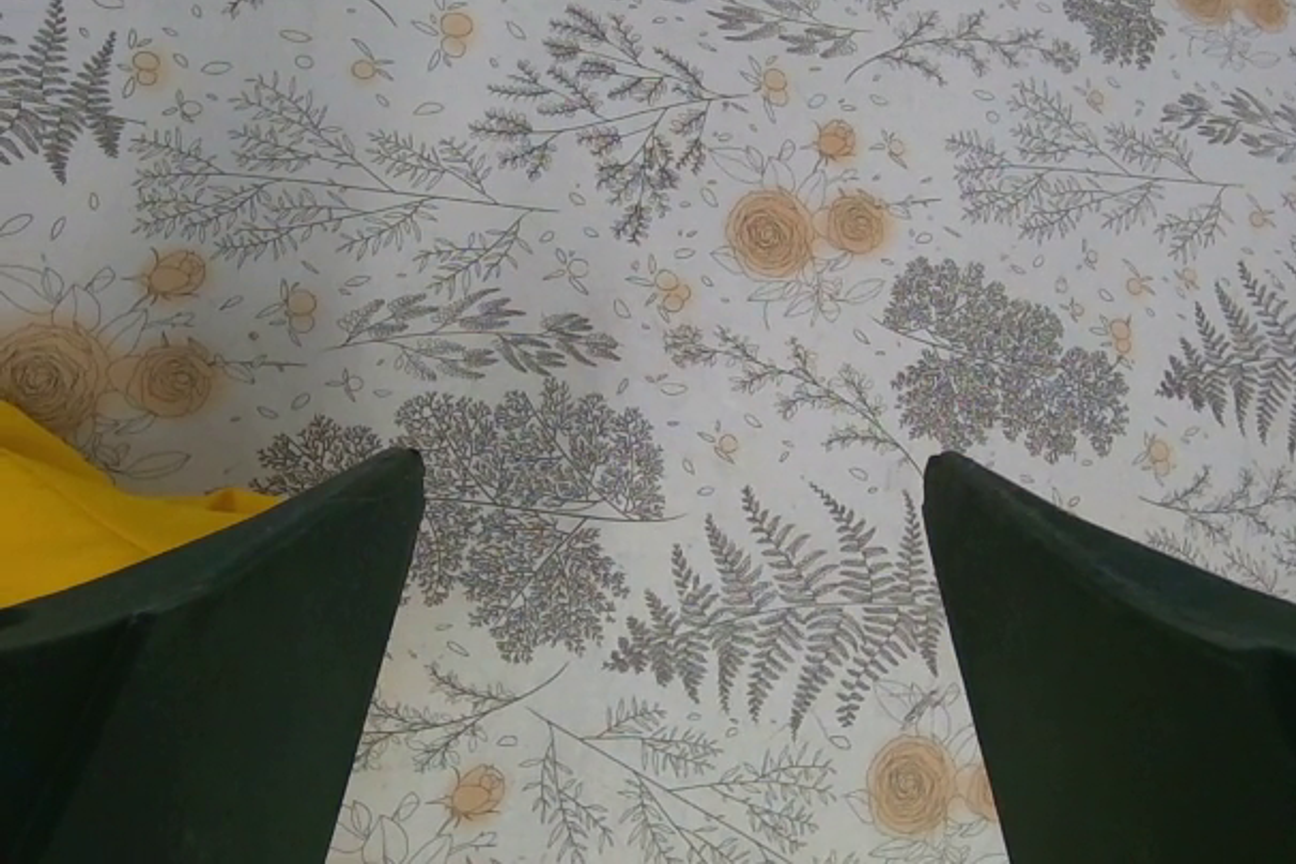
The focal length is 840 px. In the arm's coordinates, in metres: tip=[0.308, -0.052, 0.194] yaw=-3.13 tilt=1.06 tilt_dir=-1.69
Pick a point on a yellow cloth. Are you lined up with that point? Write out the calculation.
Yellow cloth: at (67, 503)
Spot straight below the gripper: (568, 487)
Gap right in the image: about -0.143 m
Gap up in the image: about -0.007 m
Image right, in the arm's axes = (cos(yaw), sin(yaw)) = (cos(-3.13), sin(-3.13)) = (-1.000, -0.012)
Image up, in the arm's axes = (-sin(yaw), cos(yaw)) = (0.012, -1.000)
Move = gap right * image right + gap up * image up = -0.143 * (-1.000, -0.012) + (-0.007) * (0.012, -1.000) = (0.143, 0.009) m
Target = tip + move = (0.308, -0.052) + (0.143, 0.009) = (0.451, -0.043) m
Length of the move = sqrt(0.143^2 + 0.009^2) = 0.143 m
Lined up (within 0.02 m)? 0.143 >= 0.02, so no
